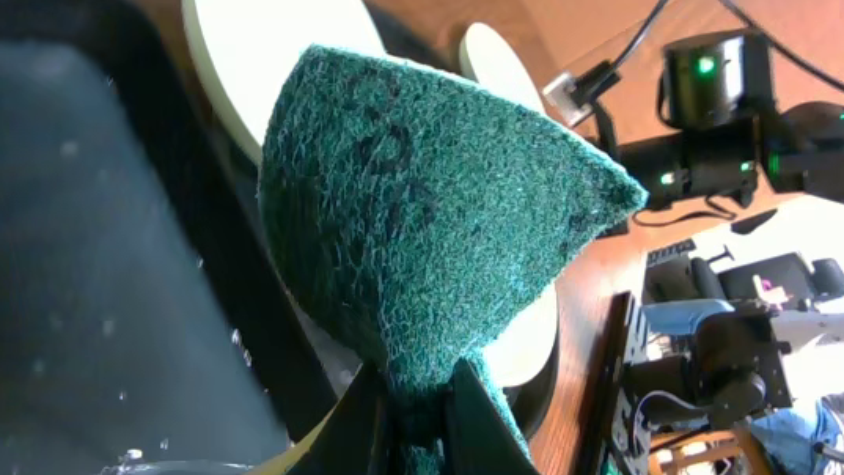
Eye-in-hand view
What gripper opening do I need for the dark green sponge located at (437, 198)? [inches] About 2.2 in, judging by the image.
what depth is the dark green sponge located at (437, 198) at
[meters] About 0.084 m.
